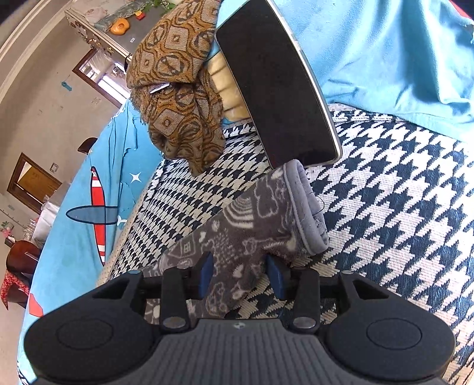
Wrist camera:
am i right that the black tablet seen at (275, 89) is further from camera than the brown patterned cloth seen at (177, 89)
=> no
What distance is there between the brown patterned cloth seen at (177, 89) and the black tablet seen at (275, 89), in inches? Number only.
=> 4.8
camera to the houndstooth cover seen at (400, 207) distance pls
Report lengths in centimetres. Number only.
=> 11.4
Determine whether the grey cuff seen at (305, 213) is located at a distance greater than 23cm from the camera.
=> no
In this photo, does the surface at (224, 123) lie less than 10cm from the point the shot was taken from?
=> no
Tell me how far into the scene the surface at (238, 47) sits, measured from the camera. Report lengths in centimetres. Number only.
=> 16.4
